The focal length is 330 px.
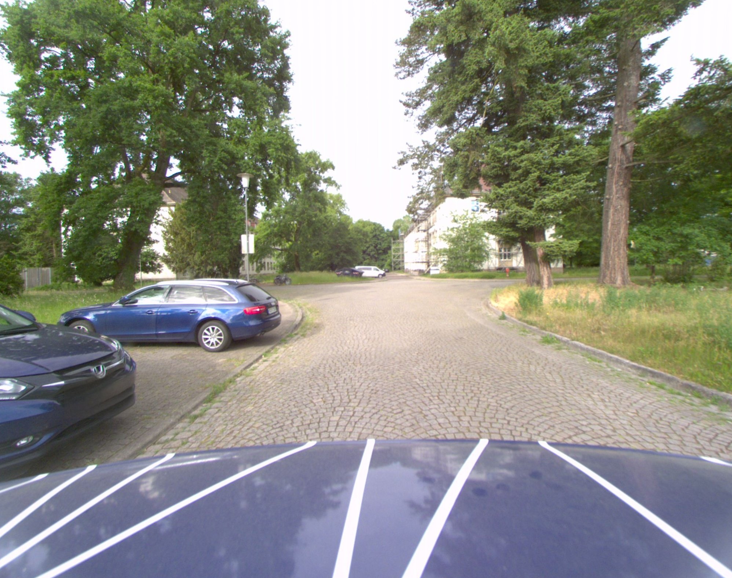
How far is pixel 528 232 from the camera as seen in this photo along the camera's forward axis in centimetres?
1470

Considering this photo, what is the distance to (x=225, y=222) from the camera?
21206 millimetres

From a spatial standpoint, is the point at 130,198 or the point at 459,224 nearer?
the point at 130,198

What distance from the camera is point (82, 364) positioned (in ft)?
10.5

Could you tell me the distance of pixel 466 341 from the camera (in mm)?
7699

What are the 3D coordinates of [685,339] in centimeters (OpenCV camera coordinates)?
(524, 82, 542)

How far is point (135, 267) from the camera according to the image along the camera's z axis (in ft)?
74.7

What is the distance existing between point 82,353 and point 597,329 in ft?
29.0

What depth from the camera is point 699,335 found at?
18.0 feet

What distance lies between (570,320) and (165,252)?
4309 cm

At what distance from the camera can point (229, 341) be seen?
22.1 feet

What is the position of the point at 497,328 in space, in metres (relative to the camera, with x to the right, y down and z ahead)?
(3.63, 1.08, 9.17)

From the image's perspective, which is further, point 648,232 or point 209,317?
point 648,232

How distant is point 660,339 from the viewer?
5.74 metres

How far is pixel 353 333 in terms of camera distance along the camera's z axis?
891 cm

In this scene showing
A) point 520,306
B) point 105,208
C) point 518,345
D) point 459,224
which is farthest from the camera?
point 459,224

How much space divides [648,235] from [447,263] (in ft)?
104

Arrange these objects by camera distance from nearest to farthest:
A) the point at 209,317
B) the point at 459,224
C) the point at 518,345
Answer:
1. the point at 209,317
2. the point at 518,345
3. the point at 459,224

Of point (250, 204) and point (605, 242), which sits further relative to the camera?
point (250, 204)

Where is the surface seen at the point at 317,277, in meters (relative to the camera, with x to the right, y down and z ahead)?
(-5.58, -1.46, 39.51)

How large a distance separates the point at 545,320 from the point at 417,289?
1493cm

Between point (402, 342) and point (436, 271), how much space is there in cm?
4234

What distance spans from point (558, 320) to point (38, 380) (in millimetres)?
9550
